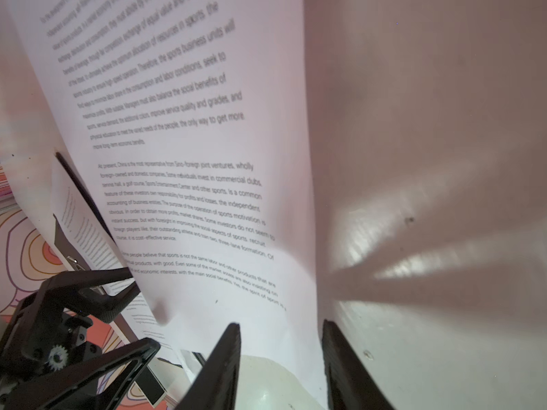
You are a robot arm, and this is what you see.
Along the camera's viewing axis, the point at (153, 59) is 3.8 in out.
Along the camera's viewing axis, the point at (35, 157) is 12.2 in out.
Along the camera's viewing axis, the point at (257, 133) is 3.3 in out.
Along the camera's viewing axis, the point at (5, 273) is 27.1 in out.
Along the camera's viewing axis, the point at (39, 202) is 18.5 in out.
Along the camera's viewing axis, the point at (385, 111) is 2.4 in out.
